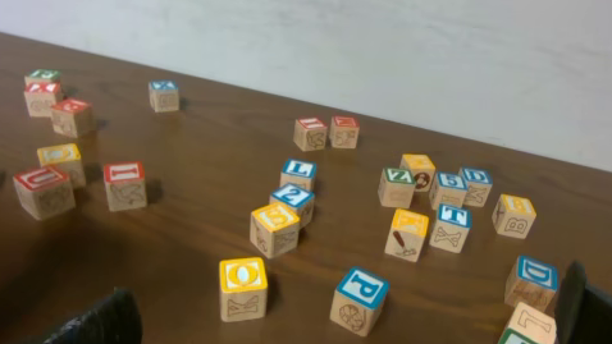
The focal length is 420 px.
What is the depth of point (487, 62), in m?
0.556
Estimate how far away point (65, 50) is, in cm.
65.7
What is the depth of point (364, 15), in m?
0.558
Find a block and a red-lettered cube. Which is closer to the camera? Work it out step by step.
Block: pixel (359, 296), depth ≈ 27.8 cm
Red-lettered cube: pixel (44, 187), depth ≈ 32.5 cm
Compare the depths: 27.8 < 32.5
Closer to the camera: block
